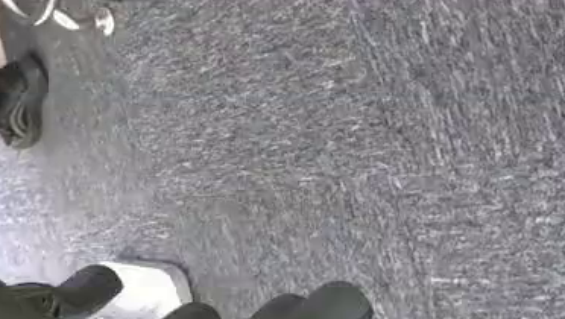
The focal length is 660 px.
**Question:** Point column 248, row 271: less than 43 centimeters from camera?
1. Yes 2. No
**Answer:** 2.

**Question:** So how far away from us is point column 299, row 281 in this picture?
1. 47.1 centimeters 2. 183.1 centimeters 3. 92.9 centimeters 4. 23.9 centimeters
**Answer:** 3.

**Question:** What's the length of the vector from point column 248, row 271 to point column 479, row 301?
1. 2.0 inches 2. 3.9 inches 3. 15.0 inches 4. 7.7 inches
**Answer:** 3.

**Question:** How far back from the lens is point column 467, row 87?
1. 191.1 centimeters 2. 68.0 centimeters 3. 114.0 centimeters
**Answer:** 2.

